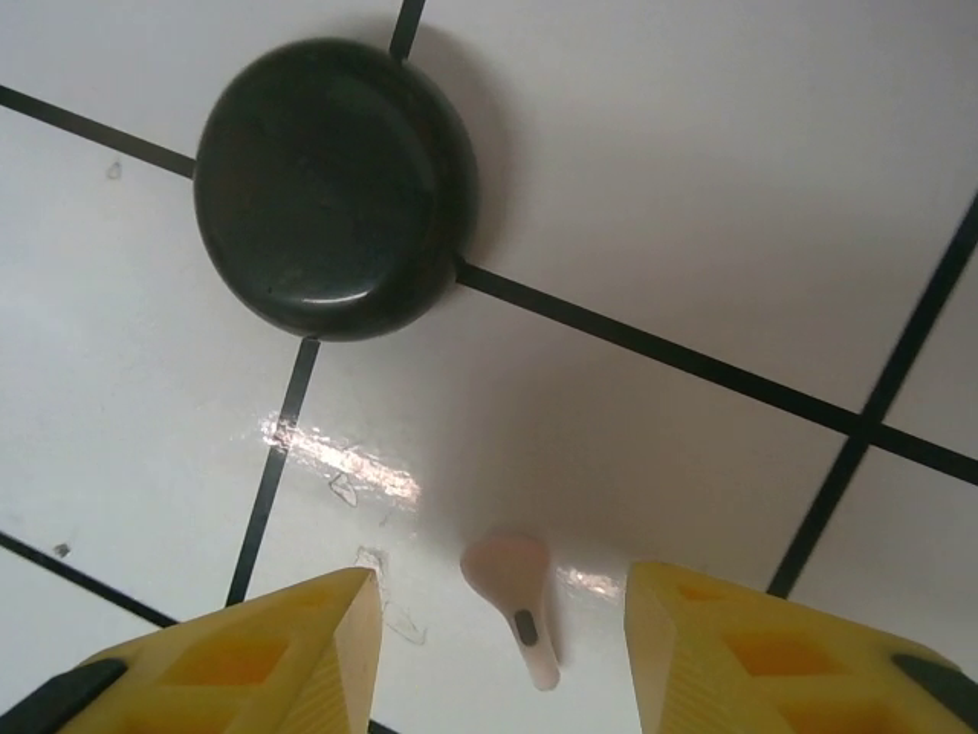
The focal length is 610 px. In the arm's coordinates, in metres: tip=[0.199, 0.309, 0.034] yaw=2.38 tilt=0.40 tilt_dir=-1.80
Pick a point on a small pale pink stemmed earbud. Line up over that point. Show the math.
Small pale pink stemmed earbud: pixel (517, 600)
Spot straight below the gripper: (526, 537)
Gap right in the image ≈ -0.001 m
Gap up in the image ≈ -0.011 m
Image right, in the arm's axes = (cos(yaw), sin(yaw)) = (cos(2.38), sin(2.38)) = (-0.724, 0.690)
Image up, in the arm's axes = (-sin(yaw), cos(yaw)) = (-0.690, -0.724)
Move = gap right · image right + gap up · image up = -0.001 · (-0.724, 0.690) + (-0.011) · (-0.690, -0.724) = (0.008, 0.007) m
New position = tip + move = (0.199, 0.309) + (0.008, 0.007) = (0.207, 0.316) m
Distance to move = √(0.008² + 0.007²) = 0.011 m
Lined up to begin with (within 0.02 m)? 0.011 < 0.02, so yes
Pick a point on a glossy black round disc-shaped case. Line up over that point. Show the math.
Glossy black round disc-shaped case: pixel (336, 184)
Spot straight below the gripper: (526, 537)
Gap right in the image ≈ -0.026 m
Gap up in the image ≈ 0.064 m
Image right, in the arm's axes = (cos(yaw), sin(yaw)) = (cos(2.38), sin(2.38)) = (-0.724, 0.690)
Image up, in the arm's axes = (-sin(yaw), cos(yaw)) = (-0.690, -0.724)
Move = gap right · image right + gap up · image up = -0.026 · (-0.724, 0.690) + 0.064 · (-0.690, -0.724) = (-0.025, -0.064) m
New position = tip + move = (0.199, 0.309) + (-0.025, -0.064) = (0.174, 0.245) m
Distance to move = √((-0.025)² + (-0.064)²) = 0.069 m
Lined up to begin with (within 0.02 m)? 0.069 ≥ 0.02, so no
